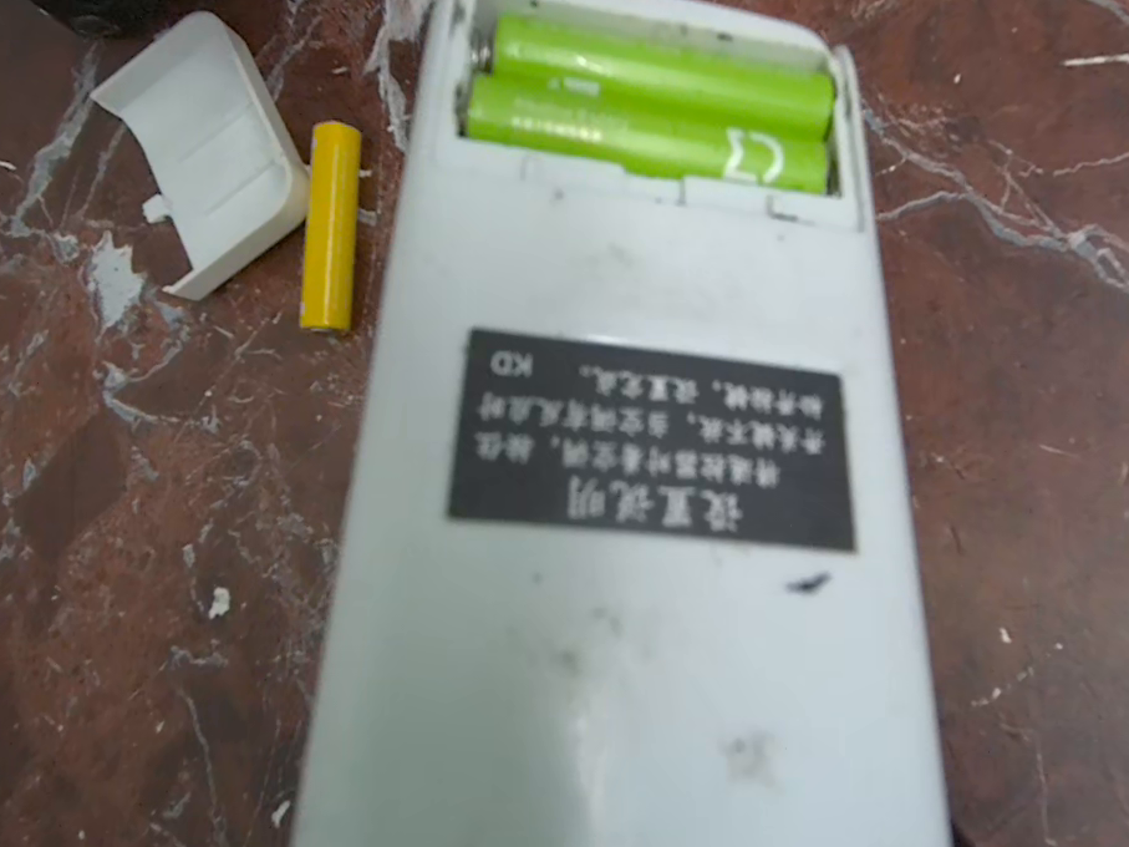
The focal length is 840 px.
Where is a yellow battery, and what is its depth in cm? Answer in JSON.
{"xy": [326, 304], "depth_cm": 17.7}
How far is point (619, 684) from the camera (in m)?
0.067
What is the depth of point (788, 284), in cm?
8.7
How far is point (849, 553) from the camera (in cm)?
7.5
